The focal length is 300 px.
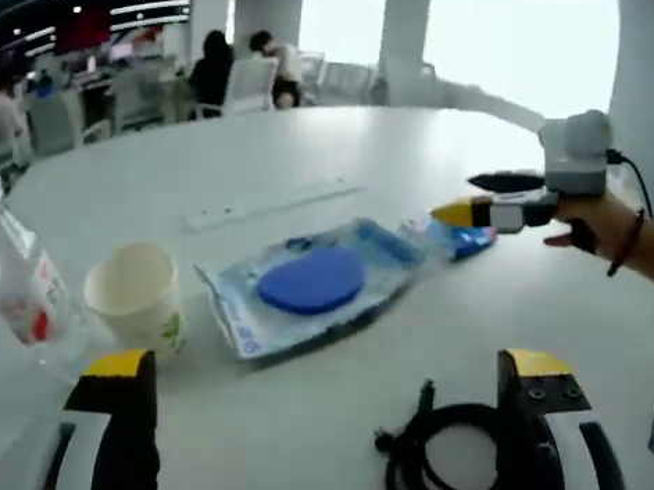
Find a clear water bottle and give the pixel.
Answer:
(14, 272)

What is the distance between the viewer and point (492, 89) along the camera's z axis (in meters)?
1.797

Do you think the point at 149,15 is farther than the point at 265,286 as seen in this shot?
Yes

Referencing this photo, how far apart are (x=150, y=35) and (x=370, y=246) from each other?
5731mm

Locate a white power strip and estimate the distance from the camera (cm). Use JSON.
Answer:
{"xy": [271, 203], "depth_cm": 41.1}

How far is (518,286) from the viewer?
0.998 ft

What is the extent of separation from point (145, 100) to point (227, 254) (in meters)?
2.679

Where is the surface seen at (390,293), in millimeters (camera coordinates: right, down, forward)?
(59, 45, 265)

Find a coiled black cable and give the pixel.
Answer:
[445,460]

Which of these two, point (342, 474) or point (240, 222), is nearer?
point (342, 474)

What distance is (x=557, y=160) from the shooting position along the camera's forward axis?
185 mm

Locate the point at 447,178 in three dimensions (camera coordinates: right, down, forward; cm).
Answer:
(24.5, -13.3, 55.2)

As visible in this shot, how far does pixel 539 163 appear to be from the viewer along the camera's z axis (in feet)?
2.677

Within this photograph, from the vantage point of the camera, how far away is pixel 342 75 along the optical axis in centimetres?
232.1

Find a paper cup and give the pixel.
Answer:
[139,300]

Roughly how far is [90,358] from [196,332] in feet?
0.352

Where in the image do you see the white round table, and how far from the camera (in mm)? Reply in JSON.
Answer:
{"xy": [424, 140], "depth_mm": 775}

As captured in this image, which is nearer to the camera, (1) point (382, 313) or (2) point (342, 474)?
(2) point (342, 474)

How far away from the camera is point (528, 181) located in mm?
254

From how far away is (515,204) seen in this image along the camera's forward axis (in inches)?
9.14

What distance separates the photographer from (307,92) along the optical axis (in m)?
2.367

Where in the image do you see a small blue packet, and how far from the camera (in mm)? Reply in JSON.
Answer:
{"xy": [458, 239], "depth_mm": 342}

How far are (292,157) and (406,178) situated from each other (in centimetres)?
22.5
